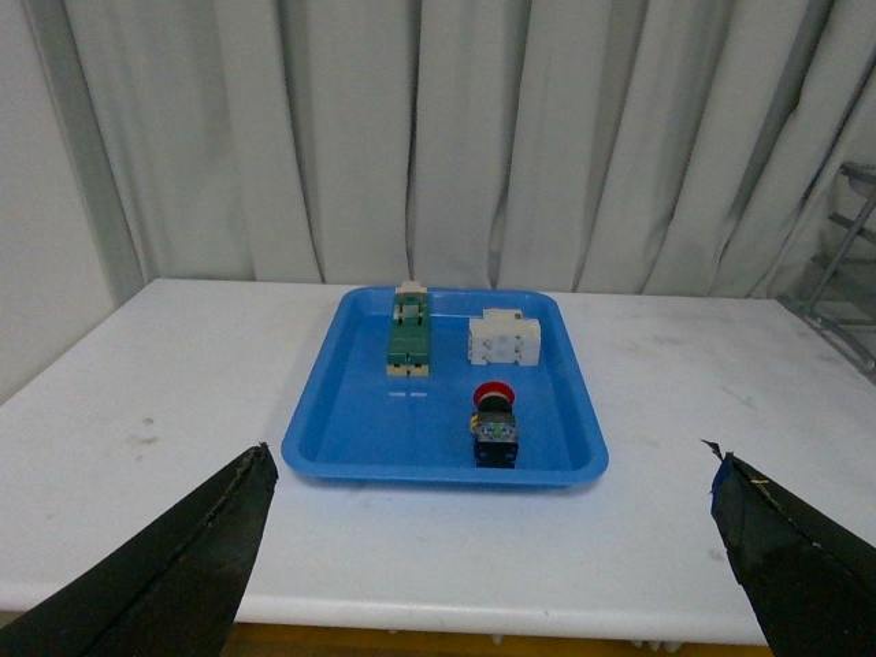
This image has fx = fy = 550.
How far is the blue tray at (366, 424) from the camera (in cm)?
50.9
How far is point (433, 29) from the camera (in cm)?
55.7
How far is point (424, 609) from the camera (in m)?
0.354
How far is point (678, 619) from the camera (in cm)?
35.1
